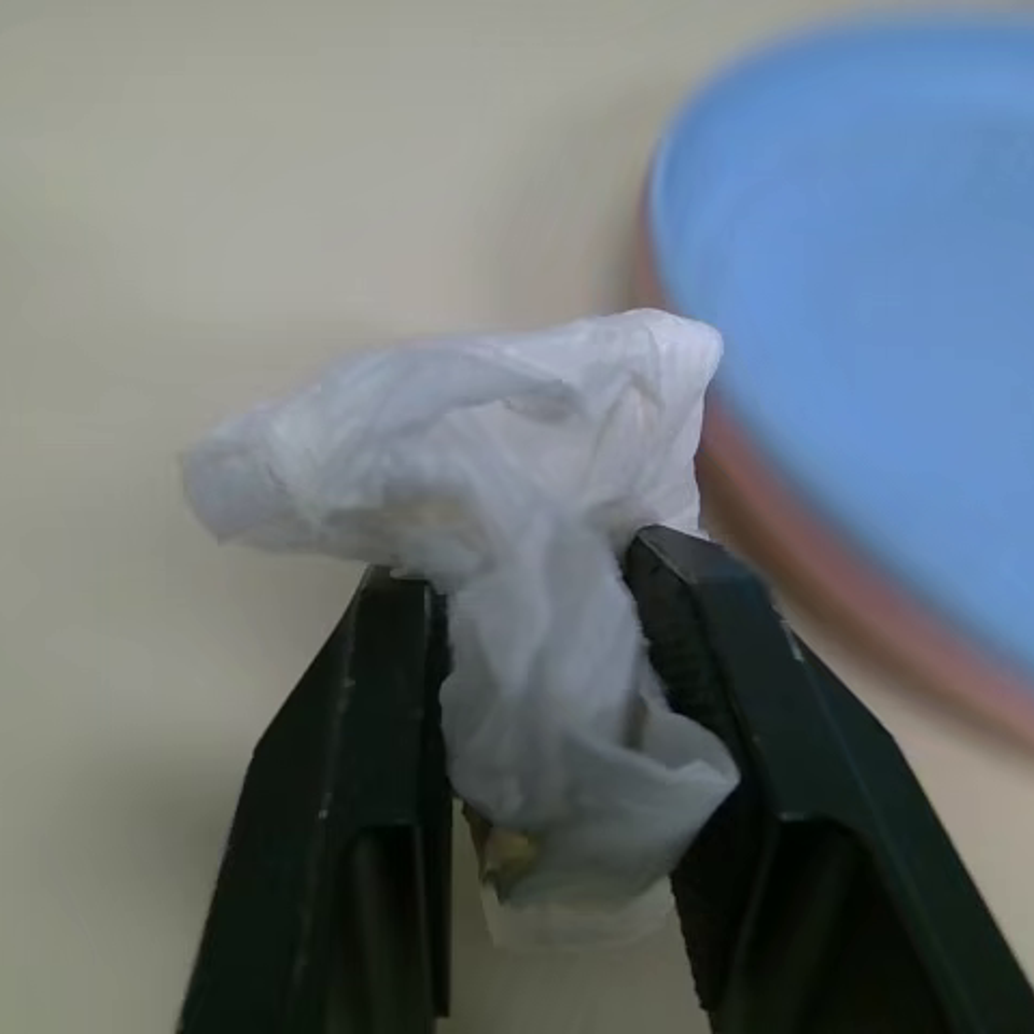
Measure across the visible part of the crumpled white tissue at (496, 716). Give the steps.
Real span ≈ 5.4 cm
Edges: (442, 341), (529, 942)
Span in pixels = sqrt((529 - 442)^2 + (942 - 341)^2) = 607 px
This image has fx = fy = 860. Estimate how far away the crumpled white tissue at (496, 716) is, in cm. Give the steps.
Depth = focal length * real span / span in pixels = 860 * 5.4 / 607 = 7.7 cm
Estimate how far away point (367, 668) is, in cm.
6.6
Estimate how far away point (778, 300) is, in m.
0.17
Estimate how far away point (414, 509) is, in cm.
7.7
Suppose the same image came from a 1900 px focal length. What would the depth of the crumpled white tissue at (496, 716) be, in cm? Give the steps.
Depth = focal length * real span / span in pixels = 1900 * 5.4 / 607 = 16.9 cm
